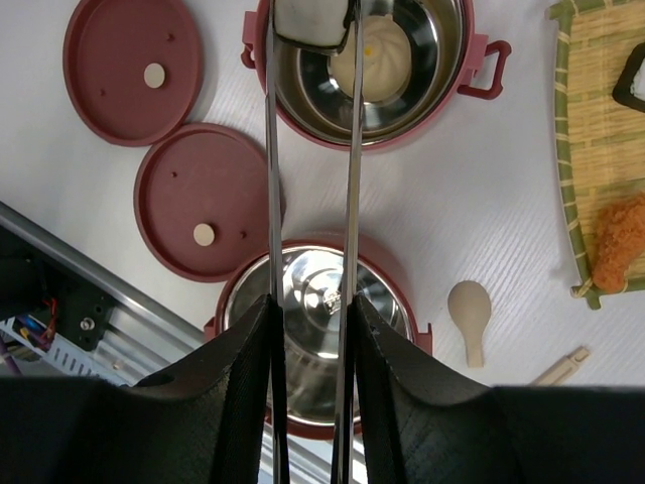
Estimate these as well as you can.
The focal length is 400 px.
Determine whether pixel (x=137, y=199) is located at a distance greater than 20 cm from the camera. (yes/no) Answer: yes
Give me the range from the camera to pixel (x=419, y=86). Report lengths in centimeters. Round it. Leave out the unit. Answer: 29
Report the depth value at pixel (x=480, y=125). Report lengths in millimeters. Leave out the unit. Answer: 308
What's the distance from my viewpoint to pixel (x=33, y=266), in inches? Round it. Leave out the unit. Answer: 16
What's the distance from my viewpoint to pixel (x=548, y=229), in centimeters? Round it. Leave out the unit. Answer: 31
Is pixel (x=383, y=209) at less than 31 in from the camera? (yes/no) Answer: yes
